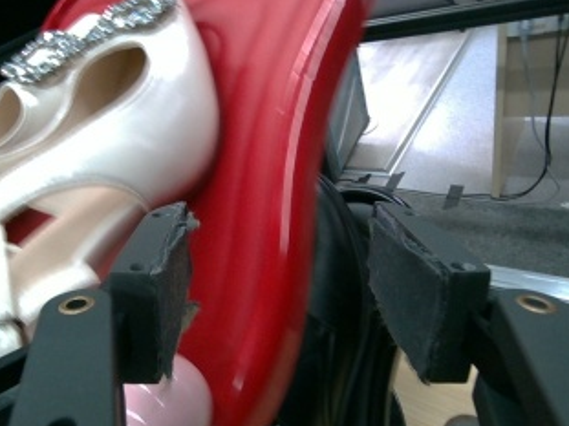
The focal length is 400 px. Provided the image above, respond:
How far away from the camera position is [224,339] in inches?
5.40

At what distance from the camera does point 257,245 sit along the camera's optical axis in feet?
0.479

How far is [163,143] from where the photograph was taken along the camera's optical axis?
16.0cm

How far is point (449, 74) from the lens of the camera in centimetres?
240.6

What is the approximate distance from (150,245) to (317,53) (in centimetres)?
11.8

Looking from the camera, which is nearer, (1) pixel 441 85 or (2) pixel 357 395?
(2) pixel 357 395

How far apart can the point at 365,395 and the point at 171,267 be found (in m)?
0.257

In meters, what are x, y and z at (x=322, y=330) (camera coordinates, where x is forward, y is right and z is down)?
(0.270, 0.025, 0.078)

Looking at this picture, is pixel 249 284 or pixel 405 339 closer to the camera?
pixel 405 339

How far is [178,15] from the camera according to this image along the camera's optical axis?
7.47 inches

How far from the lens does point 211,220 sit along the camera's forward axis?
166mm

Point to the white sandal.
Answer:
(72, 130)

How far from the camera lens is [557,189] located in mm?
1497

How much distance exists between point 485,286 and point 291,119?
103mm

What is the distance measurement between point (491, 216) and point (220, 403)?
1549 millimetres

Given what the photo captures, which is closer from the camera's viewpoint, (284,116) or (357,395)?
(284,116)

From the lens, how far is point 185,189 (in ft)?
0.559

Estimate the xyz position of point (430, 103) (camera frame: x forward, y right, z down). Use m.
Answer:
(2.203, 0.776, -0.589)
